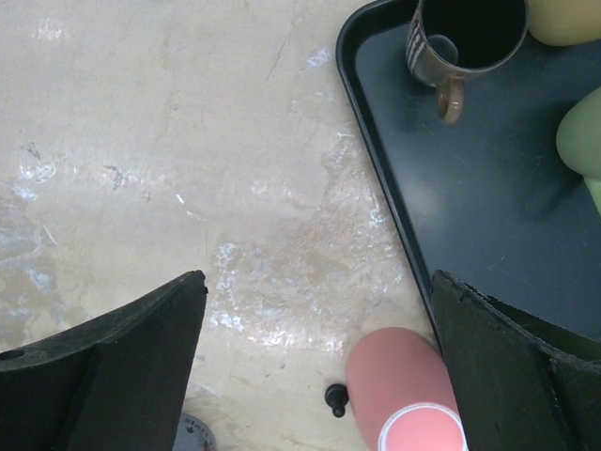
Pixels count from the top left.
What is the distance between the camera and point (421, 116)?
32.9 centimeters
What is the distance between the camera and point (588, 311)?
33.8 centimeters
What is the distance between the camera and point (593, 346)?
7.8 centimeters
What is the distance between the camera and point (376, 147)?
33.0 centimeters
